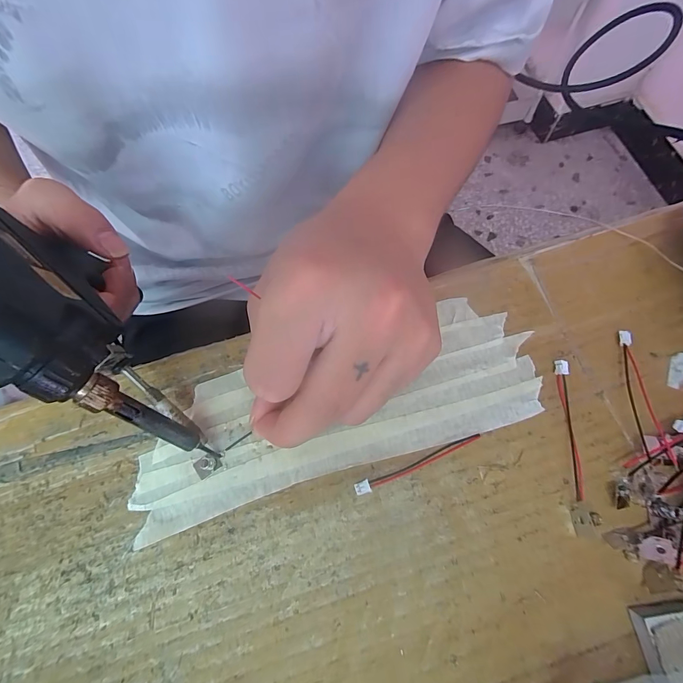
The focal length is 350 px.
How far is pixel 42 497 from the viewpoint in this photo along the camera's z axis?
167mm

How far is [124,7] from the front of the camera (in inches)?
6.33

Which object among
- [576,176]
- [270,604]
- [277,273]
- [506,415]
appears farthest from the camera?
[576,176]

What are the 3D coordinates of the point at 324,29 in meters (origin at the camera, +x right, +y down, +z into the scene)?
(-0.009, -0.158, 0.179)

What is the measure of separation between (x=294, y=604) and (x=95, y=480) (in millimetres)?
109

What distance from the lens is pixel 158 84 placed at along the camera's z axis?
7.70 inches

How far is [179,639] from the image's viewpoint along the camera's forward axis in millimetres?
147

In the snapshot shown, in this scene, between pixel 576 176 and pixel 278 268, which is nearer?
pixel 278 268

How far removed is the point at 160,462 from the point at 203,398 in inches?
1.38

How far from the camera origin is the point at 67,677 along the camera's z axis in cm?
14.4

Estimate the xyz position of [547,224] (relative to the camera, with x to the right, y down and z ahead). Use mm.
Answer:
(653, -373, 1122)

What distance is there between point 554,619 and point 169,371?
20.8 centimetres

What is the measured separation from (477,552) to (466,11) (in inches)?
11.51

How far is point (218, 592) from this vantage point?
152 mm

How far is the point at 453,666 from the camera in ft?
0.465

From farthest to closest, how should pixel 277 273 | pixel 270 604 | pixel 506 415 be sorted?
pixel 506 415 > pixel 270 604 > pixel 277 273

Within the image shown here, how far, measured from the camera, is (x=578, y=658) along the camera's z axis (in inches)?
5.58

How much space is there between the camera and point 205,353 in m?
0.188

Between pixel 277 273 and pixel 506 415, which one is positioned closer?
pixel 277 273

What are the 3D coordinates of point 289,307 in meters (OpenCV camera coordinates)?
(-0.018, -0.012, 0.122)

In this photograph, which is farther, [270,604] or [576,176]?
[576,176]

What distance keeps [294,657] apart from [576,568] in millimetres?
124

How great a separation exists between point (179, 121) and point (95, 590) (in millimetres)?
251
